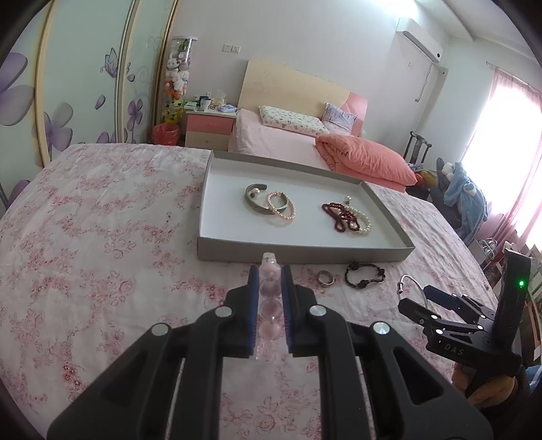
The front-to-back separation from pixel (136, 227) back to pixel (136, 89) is 0.93 m.
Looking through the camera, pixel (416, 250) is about 0.34 m away.
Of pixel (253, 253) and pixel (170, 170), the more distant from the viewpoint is pixel (170, 170).
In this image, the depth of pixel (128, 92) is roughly 1.03 m.
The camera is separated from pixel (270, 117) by 1.64 m.
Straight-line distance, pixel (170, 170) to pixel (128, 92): 1.40 m.
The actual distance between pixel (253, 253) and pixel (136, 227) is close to 0.14 m.
